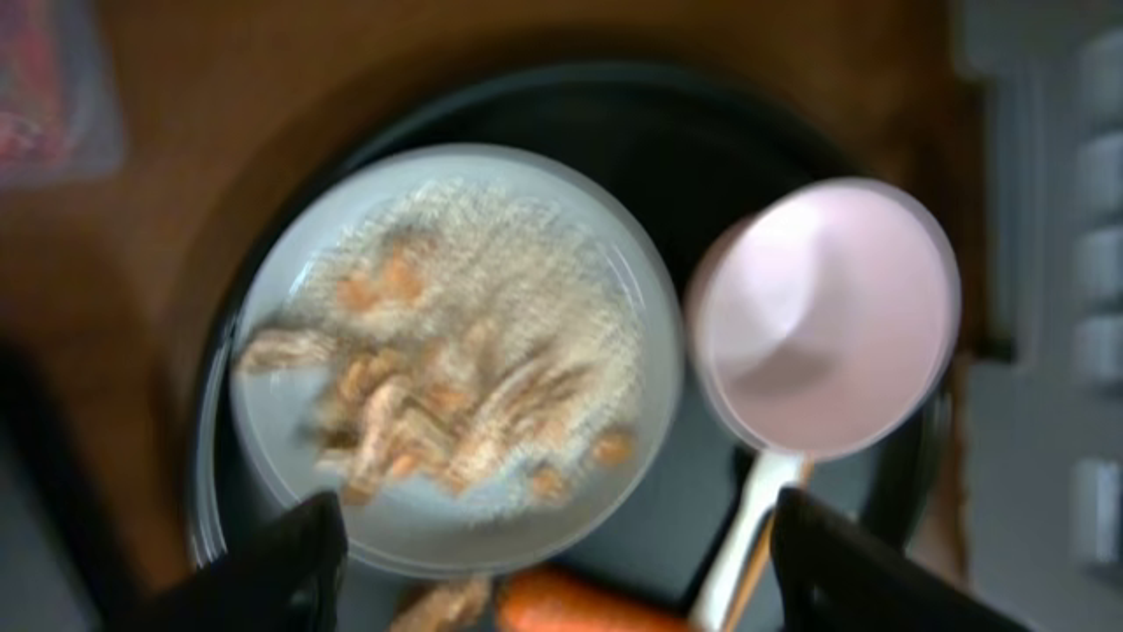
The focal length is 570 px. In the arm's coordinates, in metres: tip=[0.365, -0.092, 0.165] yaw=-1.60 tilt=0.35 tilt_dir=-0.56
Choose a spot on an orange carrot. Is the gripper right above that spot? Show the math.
Orange carrot: pixel (548, 604)
Spot straight below the gripper: (496, 342)
Error right in the picture ≈ 0.024 m
Error up in the picture ≈ -0.123 m
Picture right, in the arm's axes = (cos(yaw), sin(yaw)) = (cos(-1.60), sin(-1.60)) = (-0.029, -1.000)
Picture up, in the arm's axes = (-sin(yaw), cos(yaw)) = (1.000, -0.029)
Move = error right × picture right + error up × picture up = 0.024 × (-0.029, -1.000) + (-0.123) × (1.000, -0.029) = (-0.124, -0.020) m
New position = tip + move = (0.365, -0.092) + (-0.124, -0.020) = (0.241, -0.112) m
Length of the move = √((-0.124)² + (-0.020)²) = 0.126 m
Lined up (within 0.02 m)? 0.126 ≥ 0.02, so no
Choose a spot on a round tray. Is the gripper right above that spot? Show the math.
Round tray: pixel (685, 143)
Spot straight below the gripper: (496, 342)
Error right in the picture ≈ 0.089 m
Error up in the picture ≈ 0.088 m
Picture right, in the arm's axes = (cos(yaw), sin(yaw)) = (cos(-1.60), sin(-1.60)) = (-0.029, -1.000)
Picture up, in the arm's axes = (-sin(yaw), cos(yaw)) = (1.000, -0.029)
Move = error right × picture right + error up × picture up = 0.089 × (-0.029, -1.000) + 0.088 × (1.000, -0.029) = (0.085, -0.092) m
New position = tip + move = (0.365, -0.092) + (0.085, -0.092) = (0.450, -0.184) m
Length of the move = √(0.085² + (-0.092)²) = 0.125 m
Lined up (within 0.02 m)? 0.125 ≥ 0.02, so no
